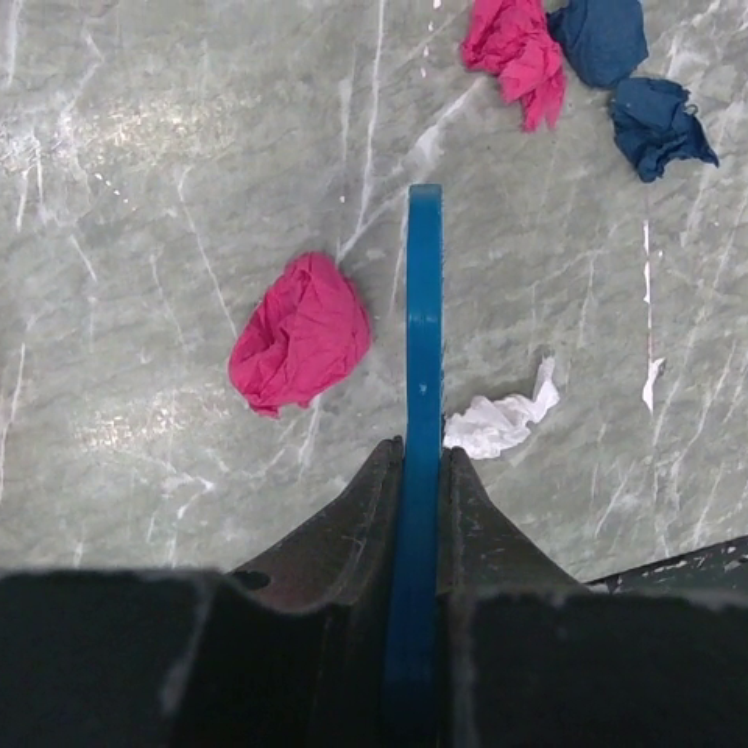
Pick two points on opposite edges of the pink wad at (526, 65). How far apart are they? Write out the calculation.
Real span ≈ 4.3 cm
Edge pixels: (466, 65), (563, 65)
Span in pixels = 563 - 466 = 97 px
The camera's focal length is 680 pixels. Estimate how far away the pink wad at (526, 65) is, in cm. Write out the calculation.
Depth = focal length * real span / span in pixels = 680 * 4.3 / 97 = 30.1 cm
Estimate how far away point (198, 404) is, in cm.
31.8
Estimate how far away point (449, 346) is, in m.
0.344
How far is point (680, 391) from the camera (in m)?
0.392
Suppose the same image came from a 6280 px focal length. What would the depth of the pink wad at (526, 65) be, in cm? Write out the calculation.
Depth = focal length * real span / span in pixels = 6280 * 4.3 / 97 = 278.4 cm
